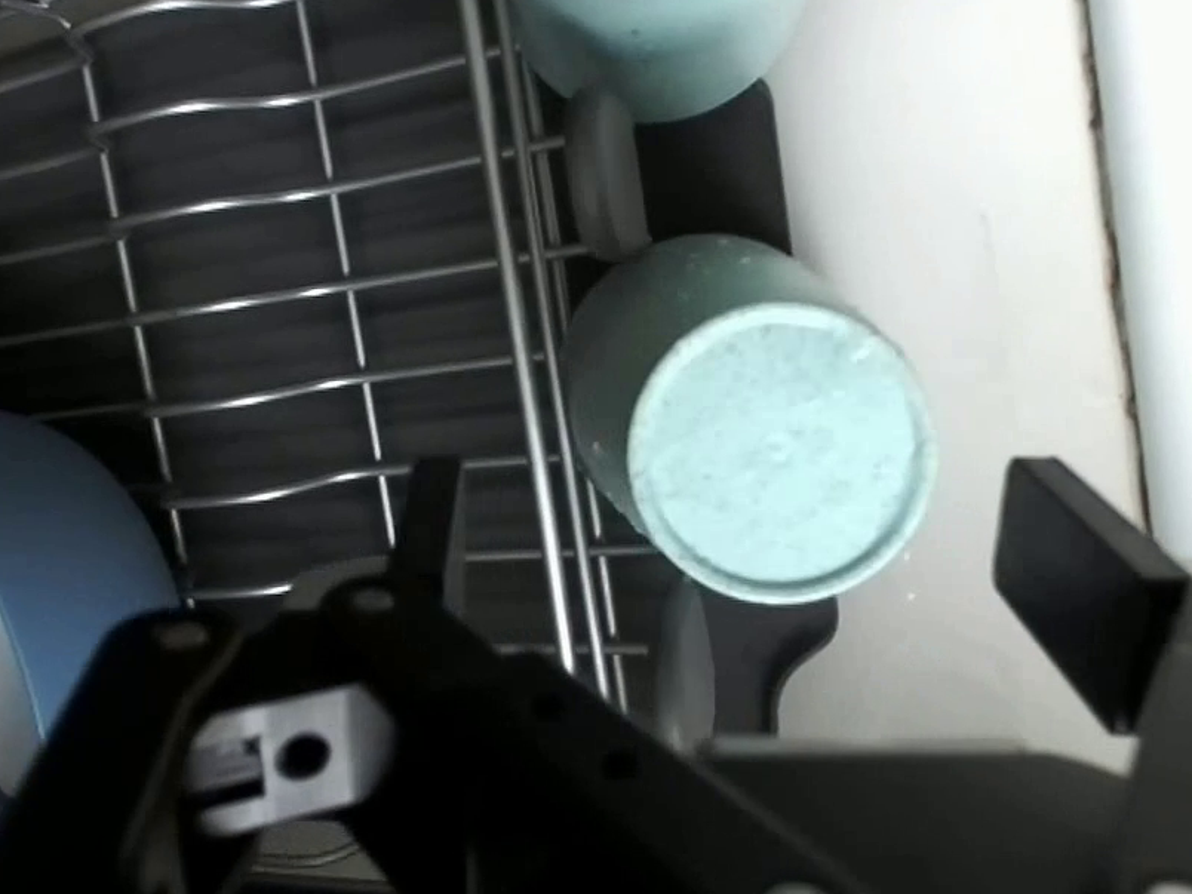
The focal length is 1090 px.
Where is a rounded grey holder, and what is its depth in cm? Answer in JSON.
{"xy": [604, 177], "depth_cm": 23.8}
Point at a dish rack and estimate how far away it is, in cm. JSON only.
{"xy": [229, 150], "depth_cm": 36.5}
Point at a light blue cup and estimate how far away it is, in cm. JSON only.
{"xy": [782, 452], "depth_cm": 19.1}
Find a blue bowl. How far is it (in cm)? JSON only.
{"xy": [65, 534], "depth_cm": 31.6}
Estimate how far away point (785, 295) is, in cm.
19.4
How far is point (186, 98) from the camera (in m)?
0.37
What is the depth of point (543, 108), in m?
0.31
